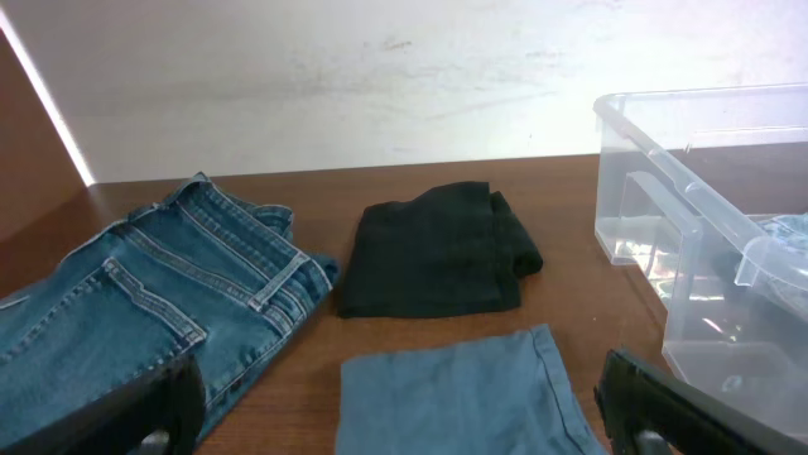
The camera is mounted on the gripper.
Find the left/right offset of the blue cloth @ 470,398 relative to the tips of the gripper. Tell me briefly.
Should be 3.8 centimetres to the right.
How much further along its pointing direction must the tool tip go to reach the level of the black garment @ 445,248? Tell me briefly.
28.1 centimetres or so.
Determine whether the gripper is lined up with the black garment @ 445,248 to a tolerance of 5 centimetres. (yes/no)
no
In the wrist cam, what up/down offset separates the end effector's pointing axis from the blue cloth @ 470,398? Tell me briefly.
Offset is 11.9 centimetres down.
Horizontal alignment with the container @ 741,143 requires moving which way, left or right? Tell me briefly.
Confirmed: right.
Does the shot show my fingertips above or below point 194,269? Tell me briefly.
In the shot, the fingertips are below point 194,269.
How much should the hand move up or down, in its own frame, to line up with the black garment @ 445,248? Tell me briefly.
It's 12.1 centimetres down in the gripper's frame.
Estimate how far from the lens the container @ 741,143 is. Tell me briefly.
Maybe 37.2 centimetres.
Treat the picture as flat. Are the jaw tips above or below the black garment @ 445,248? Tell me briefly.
In the picture, the jaw tips are below the black garment @ 445,248.
